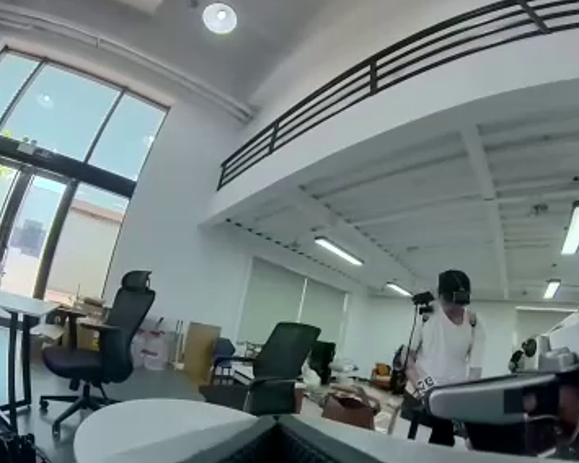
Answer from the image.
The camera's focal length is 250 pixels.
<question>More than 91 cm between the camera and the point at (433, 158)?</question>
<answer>yep</answer>
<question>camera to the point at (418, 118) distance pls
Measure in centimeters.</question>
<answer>160.2 cm</answer>
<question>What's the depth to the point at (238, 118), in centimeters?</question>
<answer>513.9 cm</answer>
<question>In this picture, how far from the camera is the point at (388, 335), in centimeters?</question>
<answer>516.5 cm</answer>
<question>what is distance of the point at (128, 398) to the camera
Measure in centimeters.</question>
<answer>165.1 cm</answer>
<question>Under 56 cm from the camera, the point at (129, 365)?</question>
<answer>nope</answer>
